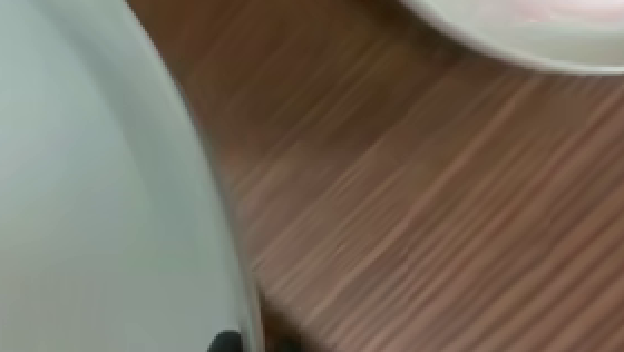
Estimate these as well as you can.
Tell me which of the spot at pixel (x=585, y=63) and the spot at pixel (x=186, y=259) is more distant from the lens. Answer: the spot at pixel (x=585, y=63)
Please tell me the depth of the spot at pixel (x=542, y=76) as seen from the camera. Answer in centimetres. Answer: about 26.1cm
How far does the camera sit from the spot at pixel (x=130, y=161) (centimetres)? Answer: about 11.8cm
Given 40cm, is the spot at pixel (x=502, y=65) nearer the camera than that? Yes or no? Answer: yes
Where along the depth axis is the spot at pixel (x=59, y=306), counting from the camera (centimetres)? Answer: about 12.3cm
